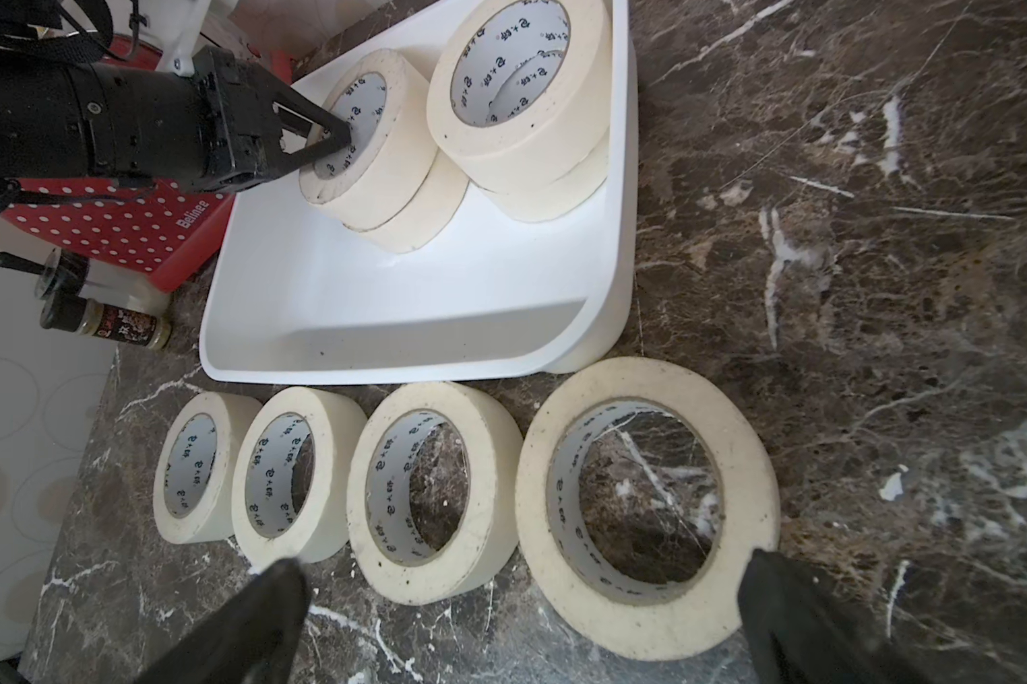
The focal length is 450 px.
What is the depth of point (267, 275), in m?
0.40
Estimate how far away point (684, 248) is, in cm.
25.5
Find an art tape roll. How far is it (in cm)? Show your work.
Position in the image: (649, 621)
Edge pixels: (585, 635), (702, 377)
Size in pixels = sqrt((702 - 585)^2 + (635 - 377)^2) = 283 px
True size: about 11.5 cm
Depth = focal length * true size / size in pixels = 450 * 11.5 / 283 = 18.3 cm
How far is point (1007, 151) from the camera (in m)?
0.20
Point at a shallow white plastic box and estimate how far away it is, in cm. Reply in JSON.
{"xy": [510, 299], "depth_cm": 30.5}
